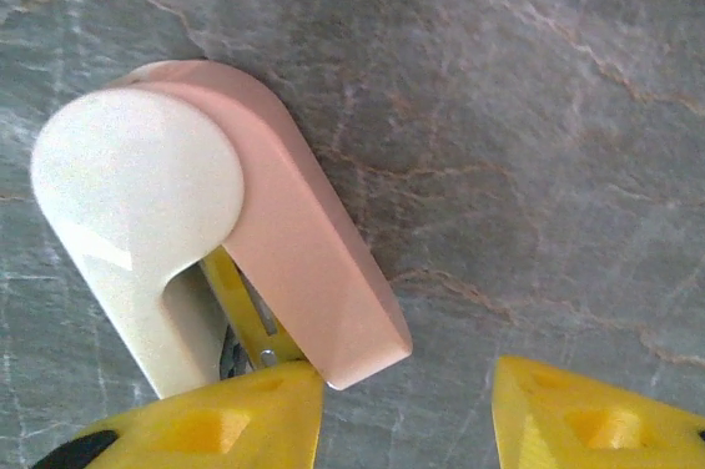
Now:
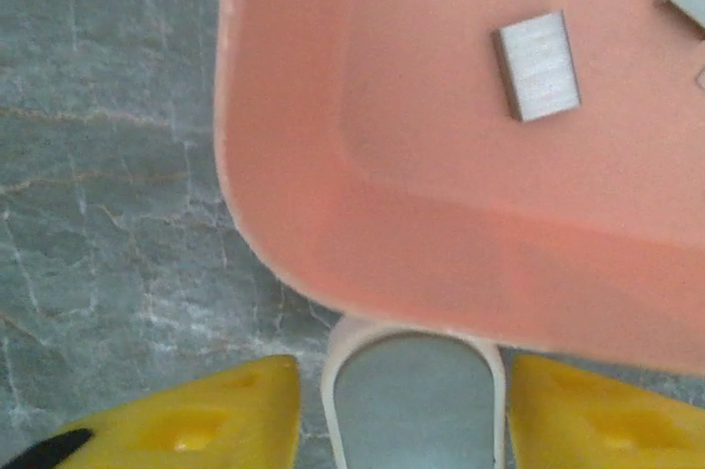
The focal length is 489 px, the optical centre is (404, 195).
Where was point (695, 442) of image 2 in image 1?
on the gripper
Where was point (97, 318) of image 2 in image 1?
out of view
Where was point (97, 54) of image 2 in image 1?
out of view
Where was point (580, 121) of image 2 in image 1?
out of view
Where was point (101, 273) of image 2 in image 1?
out of view
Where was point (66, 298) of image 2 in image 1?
out of view
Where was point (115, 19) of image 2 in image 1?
out of view
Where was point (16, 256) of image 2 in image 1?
out of view
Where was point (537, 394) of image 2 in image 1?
on the gripper
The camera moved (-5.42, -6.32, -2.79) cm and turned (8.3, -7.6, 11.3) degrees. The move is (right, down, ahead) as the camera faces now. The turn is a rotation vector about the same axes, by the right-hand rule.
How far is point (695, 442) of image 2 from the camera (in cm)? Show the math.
Same point in image 1: it moves with the camera, so can't triangulate
Depth by eye ≈ 6.1 cm
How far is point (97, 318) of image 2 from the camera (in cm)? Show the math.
Same point in image 1: out of view, so can't triangulate
Depth by eye ≈ 10.9 cm
